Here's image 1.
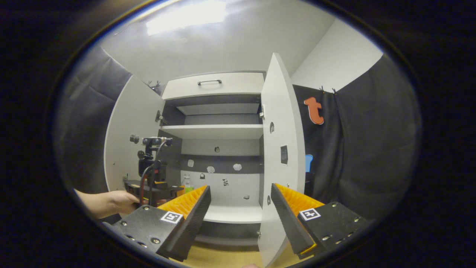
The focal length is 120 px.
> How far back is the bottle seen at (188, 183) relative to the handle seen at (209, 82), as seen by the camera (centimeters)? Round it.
16 cm
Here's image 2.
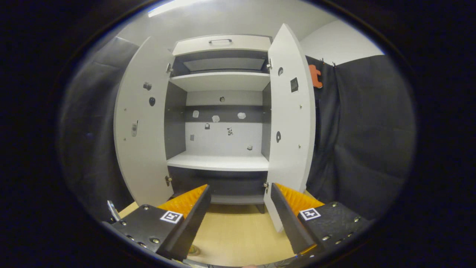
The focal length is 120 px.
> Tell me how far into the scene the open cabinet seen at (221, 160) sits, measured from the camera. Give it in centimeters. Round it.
61 cm
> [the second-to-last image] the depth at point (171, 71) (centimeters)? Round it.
177 cm
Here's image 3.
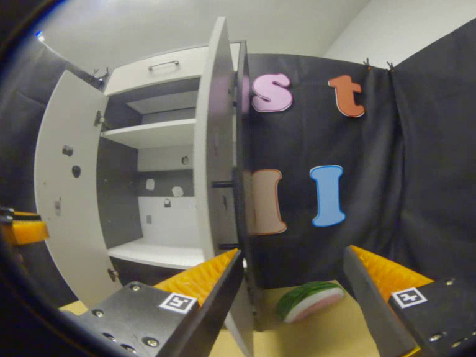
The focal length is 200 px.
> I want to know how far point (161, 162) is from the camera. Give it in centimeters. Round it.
81 cm
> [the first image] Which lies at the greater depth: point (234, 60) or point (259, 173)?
point (234, 60)
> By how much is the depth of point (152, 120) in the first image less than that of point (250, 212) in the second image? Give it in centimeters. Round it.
14 cm
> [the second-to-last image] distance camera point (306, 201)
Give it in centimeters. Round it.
9 cm
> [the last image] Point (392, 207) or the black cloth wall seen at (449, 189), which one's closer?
the black cloth wall seen at (449, 189)
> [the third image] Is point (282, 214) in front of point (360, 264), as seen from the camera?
no
